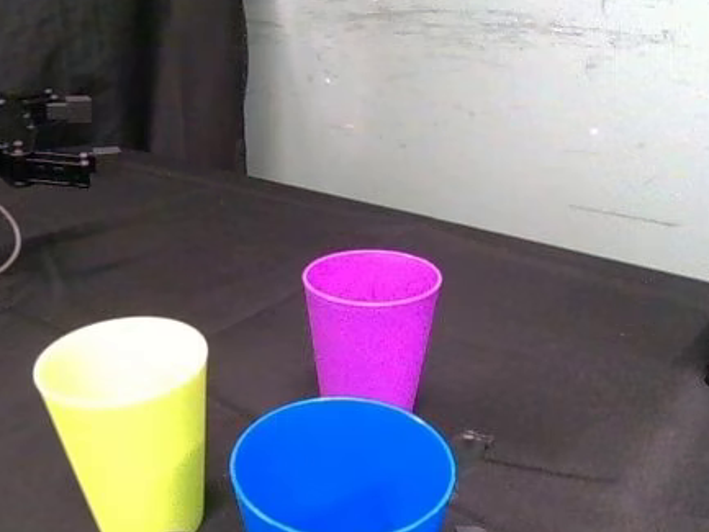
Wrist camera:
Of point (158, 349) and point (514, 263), point (158, 349) is higher.
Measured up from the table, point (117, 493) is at 4 centimeters.
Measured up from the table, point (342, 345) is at 6 centimeters.
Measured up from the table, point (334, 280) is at 7 centimeters.
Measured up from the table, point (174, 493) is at 3 centimeters.
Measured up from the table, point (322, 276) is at 7 centimeters.
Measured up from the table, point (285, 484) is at 5 centimeters.
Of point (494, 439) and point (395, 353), point (395, 353) is higher.
